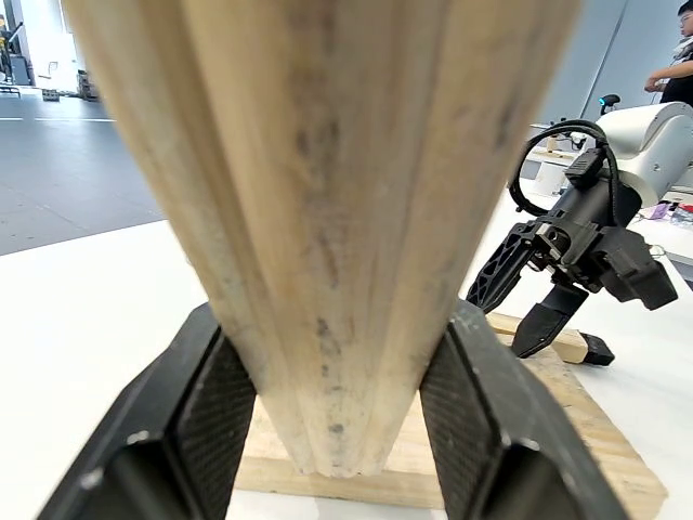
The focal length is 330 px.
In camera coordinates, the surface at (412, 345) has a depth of 64 mm.
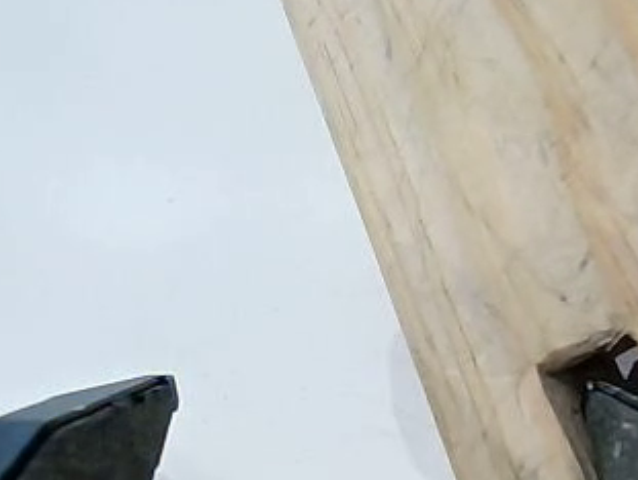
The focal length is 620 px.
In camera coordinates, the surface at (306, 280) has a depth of 149 mm.
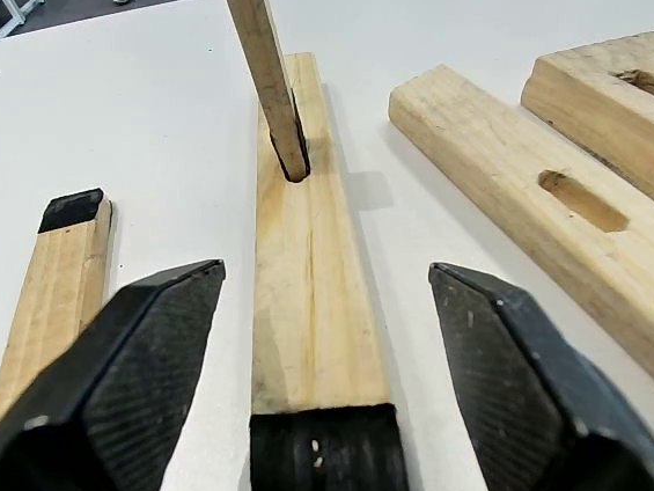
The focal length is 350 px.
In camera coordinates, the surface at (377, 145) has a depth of 186 mm.
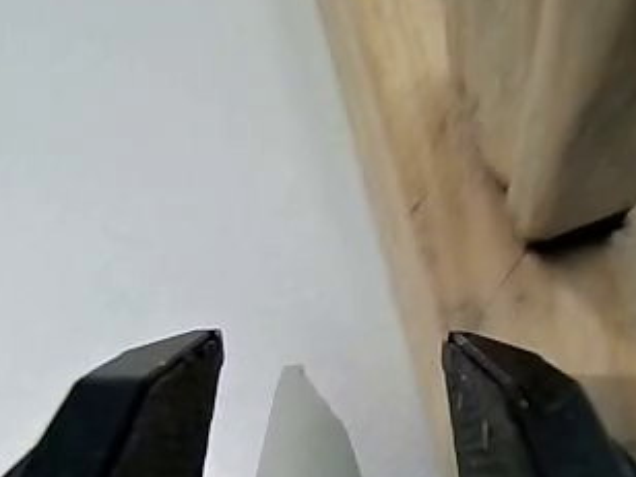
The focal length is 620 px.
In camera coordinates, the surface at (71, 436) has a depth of 65 mm.
